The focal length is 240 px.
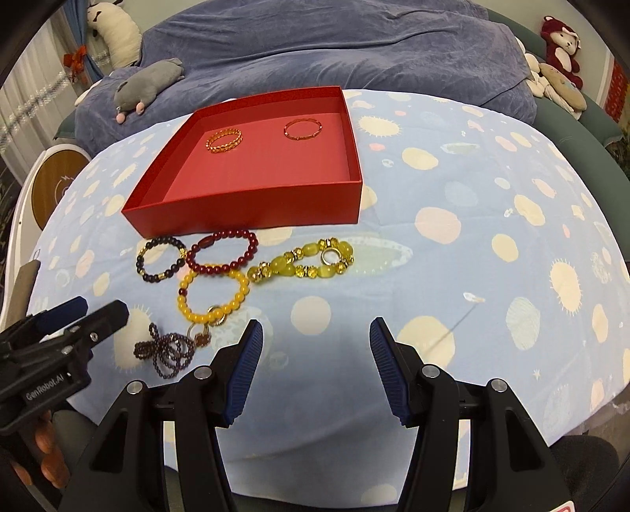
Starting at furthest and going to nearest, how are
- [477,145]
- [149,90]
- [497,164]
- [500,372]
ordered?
1. [149,90]
2. [477,145]
3. [497,164]
4. [500,372]

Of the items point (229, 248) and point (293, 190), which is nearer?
point (293, 190)

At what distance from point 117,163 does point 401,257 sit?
57.9 centimetres

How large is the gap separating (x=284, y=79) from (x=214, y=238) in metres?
0.782

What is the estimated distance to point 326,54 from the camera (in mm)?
720

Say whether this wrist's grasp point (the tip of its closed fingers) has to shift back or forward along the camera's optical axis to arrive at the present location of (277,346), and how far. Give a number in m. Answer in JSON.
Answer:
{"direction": "forward", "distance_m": 0.037}

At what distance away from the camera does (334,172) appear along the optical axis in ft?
0.828

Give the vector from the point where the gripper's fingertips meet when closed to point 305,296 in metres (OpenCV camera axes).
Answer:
(-0.009, -0.013, 0.055)

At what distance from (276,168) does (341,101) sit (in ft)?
0.467

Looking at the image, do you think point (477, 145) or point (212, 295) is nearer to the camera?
point (212, 295)

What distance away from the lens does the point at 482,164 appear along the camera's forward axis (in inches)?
10.01

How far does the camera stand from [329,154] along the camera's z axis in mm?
271

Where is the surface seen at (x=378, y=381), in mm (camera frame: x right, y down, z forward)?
(41, 78, 147)

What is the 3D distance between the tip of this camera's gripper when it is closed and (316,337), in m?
0.041

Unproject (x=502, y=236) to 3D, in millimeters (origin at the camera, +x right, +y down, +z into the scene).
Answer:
(189, -29, 195)

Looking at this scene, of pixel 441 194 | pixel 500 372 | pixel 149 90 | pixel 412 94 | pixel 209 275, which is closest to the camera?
pixel 500 372

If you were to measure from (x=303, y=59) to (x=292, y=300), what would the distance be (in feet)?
3.198

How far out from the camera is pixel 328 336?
0.167m

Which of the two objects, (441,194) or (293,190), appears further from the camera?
(441,194)

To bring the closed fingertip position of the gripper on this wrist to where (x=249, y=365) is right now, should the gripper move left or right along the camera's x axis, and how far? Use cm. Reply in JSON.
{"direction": "left", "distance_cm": 2.9}

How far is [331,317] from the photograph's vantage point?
0.174 m

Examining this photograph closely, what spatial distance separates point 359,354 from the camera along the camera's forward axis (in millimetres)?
159

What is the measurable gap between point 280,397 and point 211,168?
28.0cm

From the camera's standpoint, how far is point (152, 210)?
192 millimetres

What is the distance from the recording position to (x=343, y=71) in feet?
2.156

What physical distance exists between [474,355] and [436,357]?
33mm

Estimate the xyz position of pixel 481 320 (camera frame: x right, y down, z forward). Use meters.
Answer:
(0.130, 0.044, 0.158)
